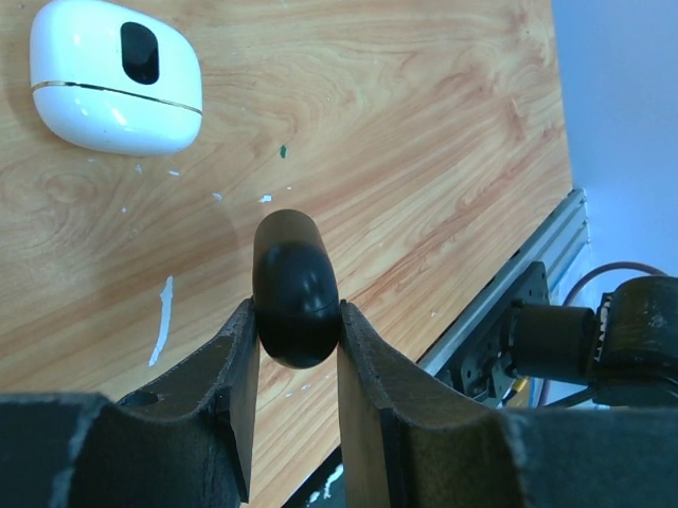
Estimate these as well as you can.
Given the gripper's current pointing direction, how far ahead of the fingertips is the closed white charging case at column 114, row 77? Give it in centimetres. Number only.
4.6
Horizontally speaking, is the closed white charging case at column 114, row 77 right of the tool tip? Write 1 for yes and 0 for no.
0
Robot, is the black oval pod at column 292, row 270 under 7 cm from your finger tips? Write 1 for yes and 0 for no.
1
